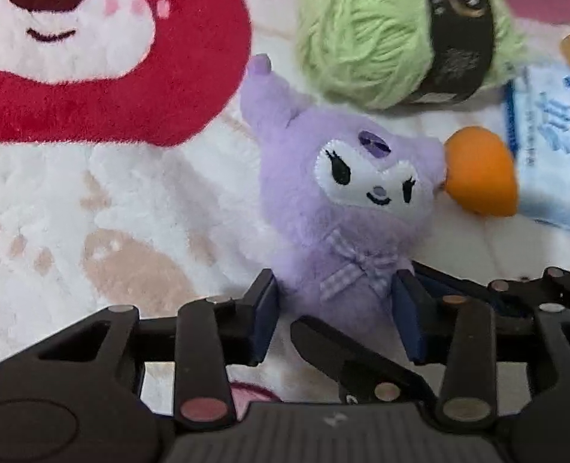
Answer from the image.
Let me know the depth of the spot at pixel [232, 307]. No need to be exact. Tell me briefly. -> I'd say 0.11 meters.
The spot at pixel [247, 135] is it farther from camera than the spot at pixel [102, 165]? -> yes
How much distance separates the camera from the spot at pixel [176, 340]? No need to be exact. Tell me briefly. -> About 0.09 meters from the camera.
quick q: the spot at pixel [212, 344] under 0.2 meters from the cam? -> yes
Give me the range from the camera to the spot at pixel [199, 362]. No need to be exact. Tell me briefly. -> Close to 0.08 meters.
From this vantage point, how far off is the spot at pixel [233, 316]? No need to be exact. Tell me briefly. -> That's 0.11 meters.
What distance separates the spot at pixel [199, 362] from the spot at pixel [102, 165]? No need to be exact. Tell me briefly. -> About 0.13 meters, straight-line.
